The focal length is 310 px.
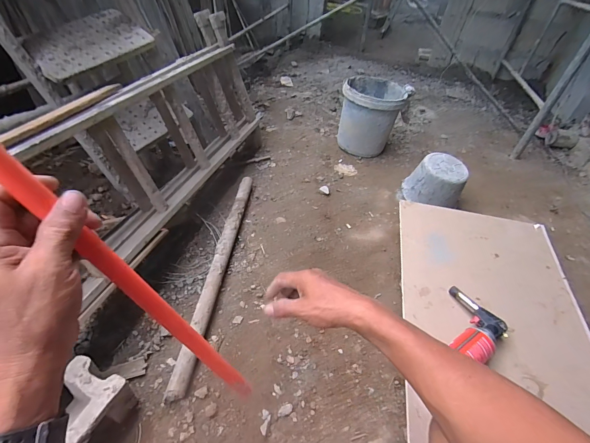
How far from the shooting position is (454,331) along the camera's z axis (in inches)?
28.26

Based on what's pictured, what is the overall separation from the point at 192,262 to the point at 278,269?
297mm

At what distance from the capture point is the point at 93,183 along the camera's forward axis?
1.31 meters

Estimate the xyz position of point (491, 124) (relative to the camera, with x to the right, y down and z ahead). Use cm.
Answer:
(121.3, -59.7, 194.4)

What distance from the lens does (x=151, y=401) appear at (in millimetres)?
787

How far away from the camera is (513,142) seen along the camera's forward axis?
171.5 centimetres

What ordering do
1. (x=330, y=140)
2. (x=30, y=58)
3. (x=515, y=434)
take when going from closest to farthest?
(x=515, y=434)
(x=30, y=58)
(x=330, y=140)

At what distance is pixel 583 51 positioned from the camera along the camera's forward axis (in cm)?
136.2

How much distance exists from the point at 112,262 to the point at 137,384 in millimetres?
674

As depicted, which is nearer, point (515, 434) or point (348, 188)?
point (515, 434)

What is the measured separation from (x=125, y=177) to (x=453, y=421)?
1001 mm

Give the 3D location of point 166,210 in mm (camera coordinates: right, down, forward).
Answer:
(-414, -36, 1014)

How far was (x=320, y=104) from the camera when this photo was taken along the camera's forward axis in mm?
1976

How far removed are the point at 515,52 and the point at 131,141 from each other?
2.50 meters

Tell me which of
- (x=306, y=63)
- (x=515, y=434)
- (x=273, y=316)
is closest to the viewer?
(x=515, y=434)

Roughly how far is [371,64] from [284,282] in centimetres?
243.7

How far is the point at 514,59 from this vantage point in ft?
7.06

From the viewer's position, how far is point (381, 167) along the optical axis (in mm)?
1553

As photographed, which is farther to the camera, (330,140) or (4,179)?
(330,140)

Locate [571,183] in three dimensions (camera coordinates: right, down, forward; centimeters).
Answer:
(137.0, -19.0, 155.5)

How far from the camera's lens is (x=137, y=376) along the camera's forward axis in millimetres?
820

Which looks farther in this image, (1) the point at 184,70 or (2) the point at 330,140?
(2) the point at 330,140

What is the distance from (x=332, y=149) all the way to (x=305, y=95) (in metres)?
0.57
